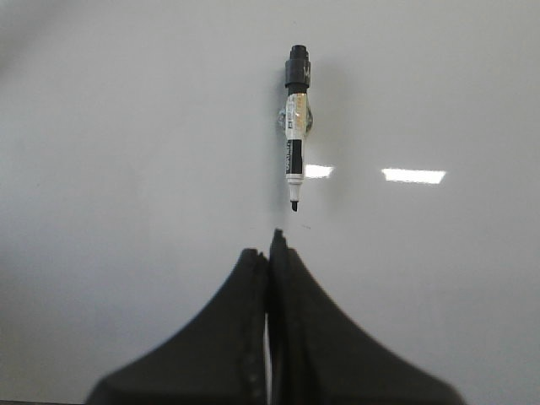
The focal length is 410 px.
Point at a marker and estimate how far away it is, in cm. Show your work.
Pixel: (297, 67)
Edge pixels: (297, 45), (297, 208)
Span in pixels = 208 - 45 = 163 px
Physical span ≈ 13.9 cm
Depth = focal length × physical span / span in pixels = 410 × 13.9 / 163 = 35.0 cm
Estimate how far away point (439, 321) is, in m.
0.353
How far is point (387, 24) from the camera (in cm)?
37.3
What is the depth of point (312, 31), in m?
0.374
